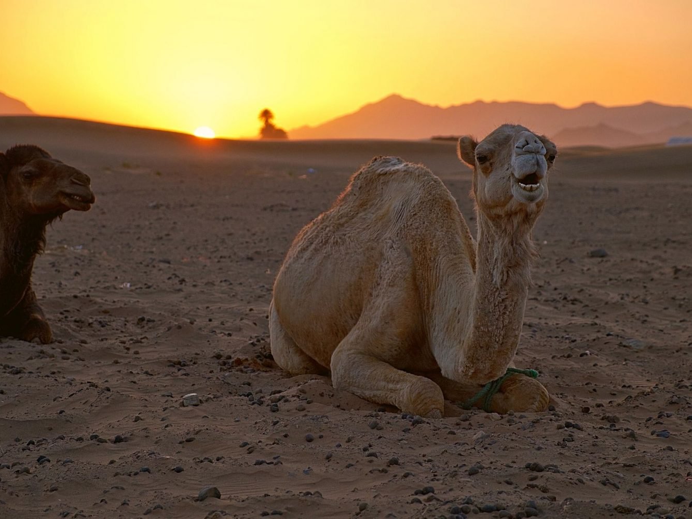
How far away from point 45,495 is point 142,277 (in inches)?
279

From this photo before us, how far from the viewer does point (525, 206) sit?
4483 mm

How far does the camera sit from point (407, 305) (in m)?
5.61

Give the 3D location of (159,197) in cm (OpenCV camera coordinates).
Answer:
(-496, -163, 2230)

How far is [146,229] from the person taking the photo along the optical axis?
16.0 metres

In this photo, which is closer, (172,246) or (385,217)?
(385,217)

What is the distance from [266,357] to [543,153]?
11.7ft

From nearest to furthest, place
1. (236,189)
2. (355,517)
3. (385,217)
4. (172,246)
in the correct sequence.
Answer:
1. (355,517)
2. (385,217)
3. (172,246)
4. (236,189)

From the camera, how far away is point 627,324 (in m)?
8.77

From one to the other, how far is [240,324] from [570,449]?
4430mm

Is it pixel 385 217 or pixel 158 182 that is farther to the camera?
pixel 158 182

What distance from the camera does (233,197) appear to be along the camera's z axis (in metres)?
22.7

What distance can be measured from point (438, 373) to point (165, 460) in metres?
2.18

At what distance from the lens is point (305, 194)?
23.8 meters

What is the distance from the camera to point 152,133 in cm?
6733

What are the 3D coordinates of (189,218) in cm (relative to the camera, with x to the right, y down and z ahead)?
(-333, -87, 1792)

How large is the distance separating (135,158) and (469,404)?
43.7 metres

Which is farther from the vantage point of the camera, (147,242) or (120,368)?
(147,242)

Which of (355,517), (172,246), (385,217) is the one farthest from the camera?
(172,246)

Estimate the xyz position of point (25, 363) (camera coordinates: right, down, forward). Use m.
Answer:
(-2.48, 0.80, 6.51)

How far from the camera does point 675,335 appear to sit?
8294mm

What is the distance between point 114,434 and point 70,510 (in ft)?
3.42

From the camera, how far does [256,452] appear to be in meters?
4.56
